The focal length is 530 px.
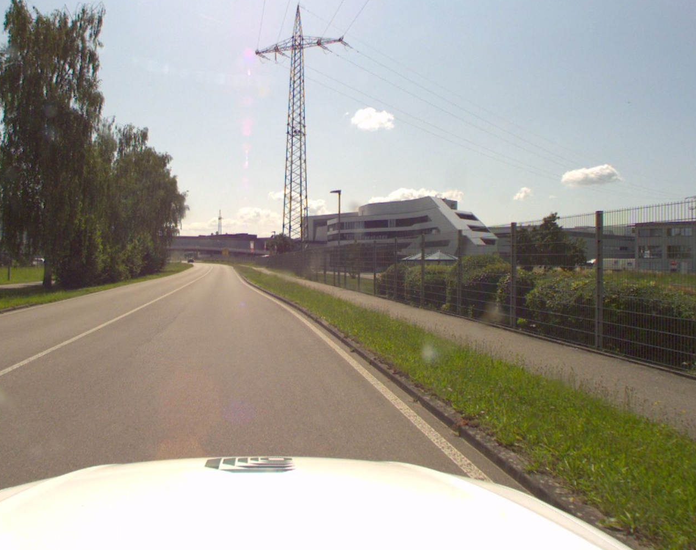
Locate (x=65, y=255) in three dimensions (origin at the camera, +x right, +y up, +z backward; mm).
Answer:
(-16453, 1052, -28344)

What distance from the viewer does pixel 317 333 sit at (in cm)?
1079

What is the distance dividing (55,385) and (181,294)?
16858mm

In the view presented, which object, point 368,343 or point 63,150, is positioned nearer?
point 368,343

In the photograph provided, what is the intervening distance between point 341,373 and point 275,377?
87 centimetres

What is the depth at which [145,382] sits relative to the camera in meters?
6.35

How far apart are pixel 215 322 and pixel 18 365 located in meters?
5.64

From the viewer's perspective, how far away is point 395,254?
736 inches

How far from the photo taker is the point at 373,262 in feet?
70.2

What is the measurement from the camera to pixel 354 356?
27.9ft

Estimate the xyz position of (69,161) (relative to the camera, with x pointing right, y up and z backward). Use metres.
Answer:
(-13.51, 5.37, -23.48)

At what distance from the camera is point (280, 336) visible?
33.4 feet

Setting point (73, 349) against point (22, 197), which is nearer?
point (73, 349)

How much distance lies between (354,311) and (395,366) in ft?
20.2

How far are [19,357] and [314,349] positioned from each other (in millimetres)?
4837

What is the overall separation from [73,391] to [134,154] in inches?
1354

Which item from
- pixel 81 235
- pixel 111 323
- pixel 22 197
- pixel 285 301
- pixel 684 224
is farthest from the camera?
pixel 81 235

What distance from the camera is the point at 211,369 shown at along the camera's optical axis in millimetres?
7252

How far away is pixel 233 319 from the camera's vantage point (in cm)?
1316

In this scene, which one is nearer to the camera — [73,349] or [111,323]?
[73,349]

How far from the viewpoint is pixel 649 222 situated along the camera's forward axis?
7968mm

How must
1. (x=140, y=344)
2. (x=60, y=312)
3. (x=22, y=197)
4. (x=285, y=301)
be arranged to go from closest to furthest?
(x=140, y=344)
(x=60, y=312)
(x=285, y=301)
(x=22, y=197)

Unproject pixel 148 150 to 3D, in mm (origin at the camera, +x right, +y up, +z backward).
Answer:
(-22066, 13522, -55036)
